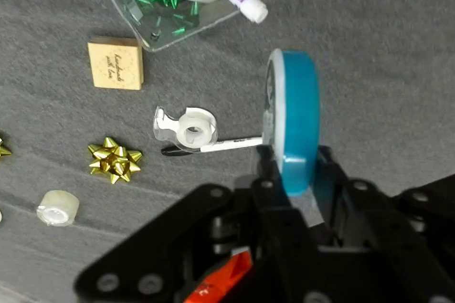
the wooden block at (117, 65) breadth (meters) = 0.054
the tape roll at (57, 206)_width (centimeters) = 5.4
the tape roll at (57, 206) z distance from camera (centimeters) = 51.3
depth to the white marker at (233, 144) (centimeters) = 46.4
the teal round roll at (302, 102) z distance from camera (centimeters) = 15.7
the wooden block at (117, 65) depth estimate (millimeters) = 368
